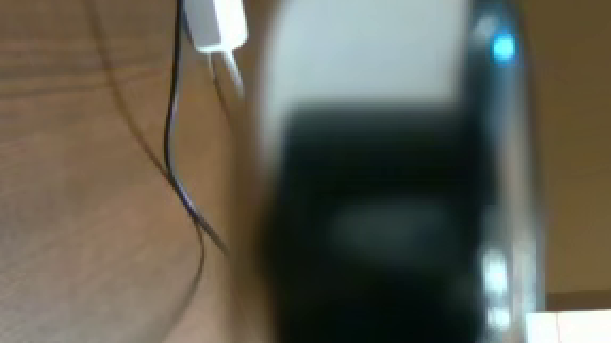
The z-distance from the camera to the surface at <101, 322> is 15.8 inches.
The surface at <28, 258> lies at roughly 14.1 inches from the camera.
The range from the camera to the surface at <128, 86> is 18.2 inches.
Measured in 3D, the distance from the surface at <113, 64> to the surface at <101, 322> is 6.1 inches.
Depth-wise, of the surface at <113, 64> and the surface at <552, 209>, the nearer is the surface at <113, 64>.
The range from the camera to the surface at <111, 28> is 17.8 inches.
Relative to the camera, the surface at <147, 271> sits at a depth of 17.6 inches.
